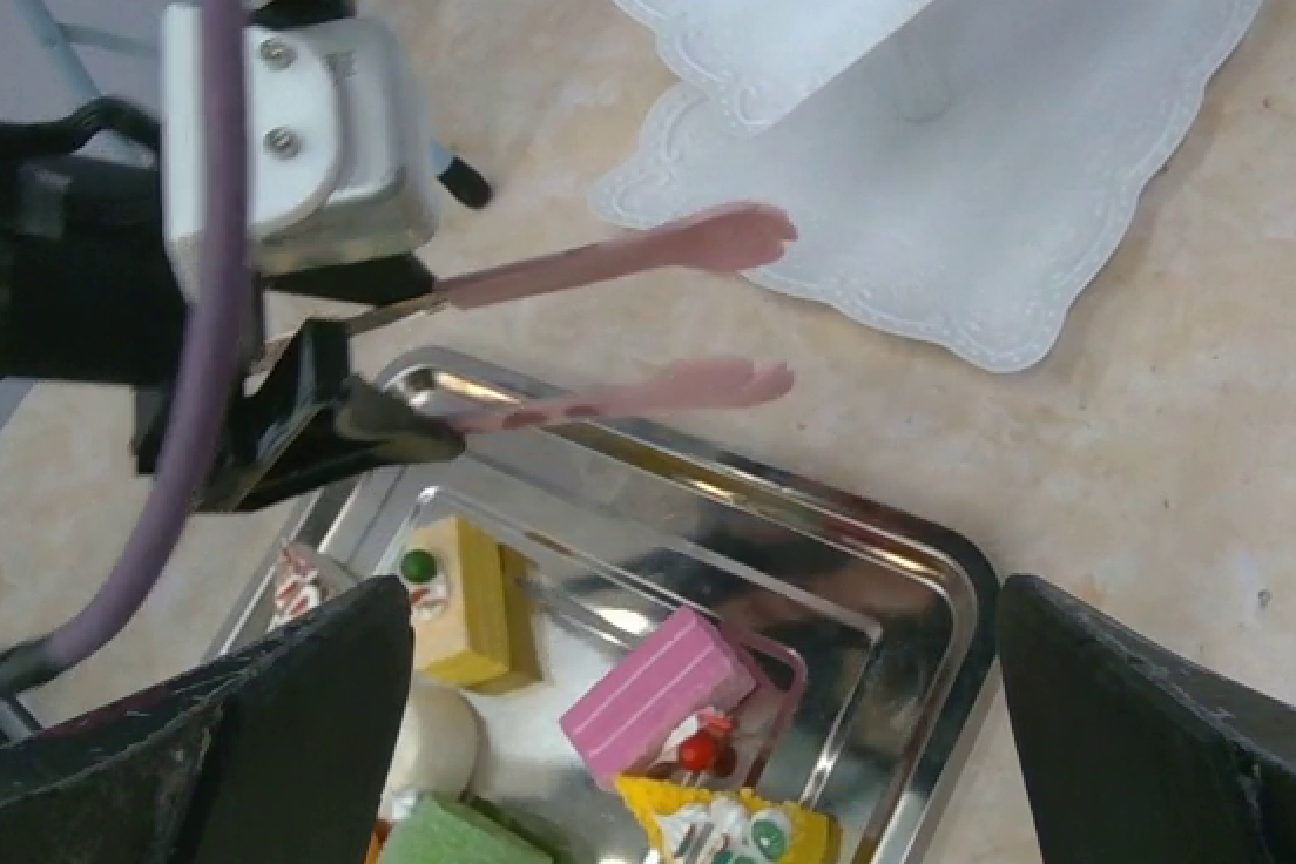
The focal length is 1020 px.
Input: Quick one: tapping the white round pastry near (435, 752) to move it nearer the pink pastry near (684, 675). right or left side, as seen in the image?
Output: left
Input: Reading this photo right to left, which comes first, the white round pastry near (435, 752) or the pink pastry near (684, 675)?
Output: the pink pastry
